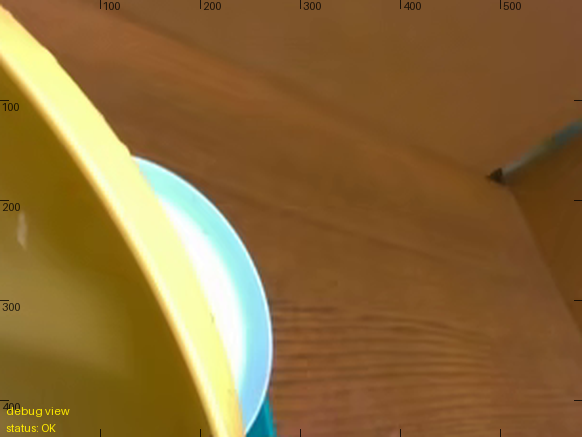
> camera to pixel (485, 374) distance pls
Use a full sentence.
Pixel (485, 374) is at a depth of 60.9 cm.
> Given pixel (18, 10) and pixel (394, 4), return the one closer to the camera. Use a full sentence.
Weighing pixel (18, 10) against pixel (394, 4) for camera distance, the nearer is pixel (18, 10).
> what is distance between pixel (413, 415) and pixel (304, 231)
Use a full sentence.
The vector from pixel (413, 415) to pixel (304, 231) has a length of 17.7 cm.
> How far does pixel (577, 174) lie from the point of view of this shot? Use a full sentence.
The estimated depth of pixel (577, 174) from the camera is 83.3 cm.
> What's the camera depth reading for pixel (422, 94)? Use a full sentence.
Along the camera's viewing axis, pixel (422, 94) is 71.5 cm out.
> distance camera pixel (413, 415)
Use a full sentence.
The z-distance from the camera to pixel (413, 415) is 50.3 cm.
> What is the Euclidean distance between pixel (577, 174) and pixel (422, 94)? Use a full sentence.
In the real scene, pixel (577, 174) and pixel (422, 94) are separated by 26.4 cm, point to point.
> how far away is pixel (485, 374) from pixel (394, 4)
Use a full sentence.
The Euclidean distance from pixel (394, 4) to pixel (485, 374) measures 36.5 cm.
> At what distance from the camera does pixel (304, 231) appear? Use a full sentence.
The camera sees pixel (304, 231) at a depth of 54.8 cm.
